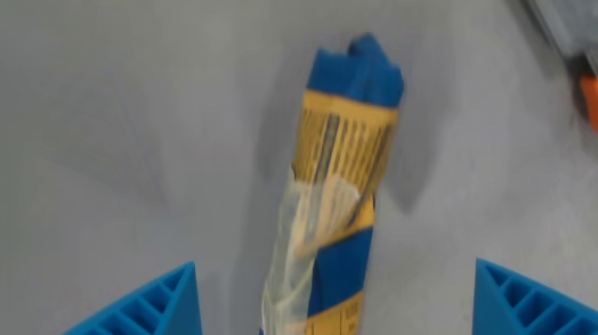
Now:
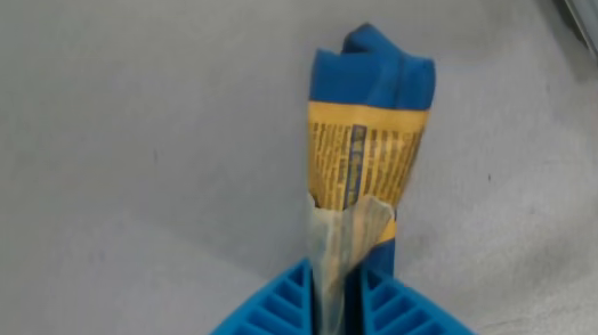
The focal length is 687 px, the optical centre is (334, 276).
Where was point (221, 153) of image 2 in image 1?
[234, 139]
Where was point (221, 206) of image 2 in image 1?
[233, 186]
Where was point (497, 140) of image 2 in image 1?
[475, 129]
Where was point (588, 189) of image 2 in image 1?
[556, 173]
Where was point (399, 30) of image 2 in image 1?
[389, 32]
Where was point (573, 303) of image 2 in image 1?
[544, 276]
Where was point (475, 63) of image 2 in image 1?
[455, 61]
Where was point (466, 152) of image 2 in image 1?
[448, 139]
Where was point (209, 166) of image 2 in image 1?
[223, 151]
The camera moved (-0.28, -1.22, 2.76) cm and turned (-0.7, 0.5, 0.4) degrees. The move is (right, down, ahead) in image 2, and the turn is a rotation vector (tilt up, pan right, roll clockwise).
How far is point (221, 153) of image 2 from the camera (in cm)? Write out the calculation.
Same point in image 1: (234, 139)
Lens distortion: small
With the camera's turn undone = (234, 139) rotated by (0.7, -0.5, -0.4) degrees = (227, 131)
Shift in y = 131 − 153 = -22 px
Pixels from centre = 131 − 276 = -145 px
Depth = (focal length × move down − pixels from centre × move ahead) ÷ shift = (687 × (-1.22) − (-145) × 2.76) ÷ (-22) = (-838.14 − (-400.2)) ÷ (-22) = -437.94 ÷ (-22) = 19.9 cm
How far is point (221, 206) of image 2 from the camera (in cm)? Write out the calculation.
Same point in image 1: (233, 186)
Lens distortion: small
With the camera's turn undone = (233, 186) rotated by (0.7, -0.5, -0.4) degrees = (226, 178)
Shift in y = 178 − 206 = -28 px
Pixels from centre = 178 − 276 = -98 px
Depth = (focal length × move down − pixels from centre × move ahead) ÷ shift = (687 × (-1.22) − (-98) × 2.76) ÷ (-28) = (-838.14 − (-270.48)) ÷ (-28) = -567.66 ÷ (-28) = 20.3 cm
